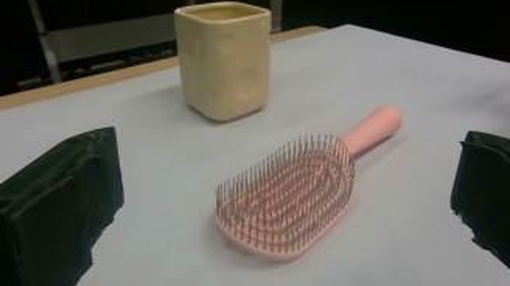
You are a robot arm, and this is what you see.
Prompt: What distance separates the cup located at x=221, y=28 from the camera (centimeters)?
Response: 31.1 centimeters

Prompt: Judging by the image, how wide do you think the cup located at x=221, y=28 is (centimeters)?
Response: 9.8 centimeters

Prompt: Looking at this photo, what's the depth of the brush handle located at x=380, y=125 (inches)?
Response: 12.6 inches

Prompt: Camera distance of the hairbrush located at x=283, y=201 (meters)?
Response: 0.251 meters

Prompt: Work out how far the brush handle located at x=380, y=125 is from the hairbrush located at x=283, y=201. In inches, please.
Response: 5.2 inches

